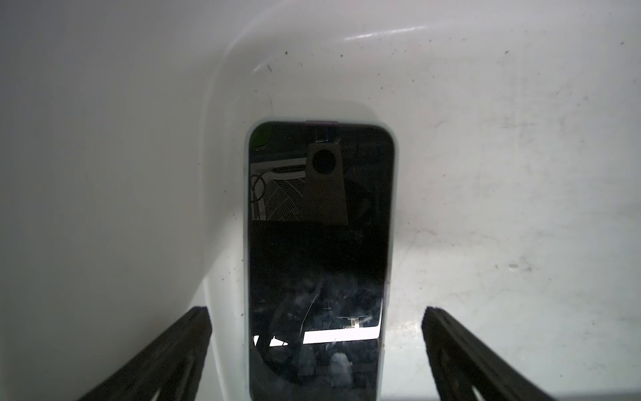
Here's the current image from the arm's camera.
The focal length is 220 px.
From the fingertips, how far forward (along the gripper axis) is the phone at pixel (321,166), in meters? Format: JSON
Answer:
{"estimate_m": 0.04}
